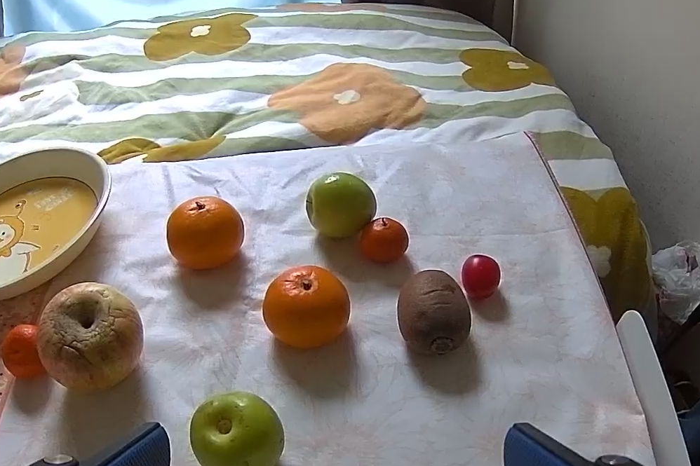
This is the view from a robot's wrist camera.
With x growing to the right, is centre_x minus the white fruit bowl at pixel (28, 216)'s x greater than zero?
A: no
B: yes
B
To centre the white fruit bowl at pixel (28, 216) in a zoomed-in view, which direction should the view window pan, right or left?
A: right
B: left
B
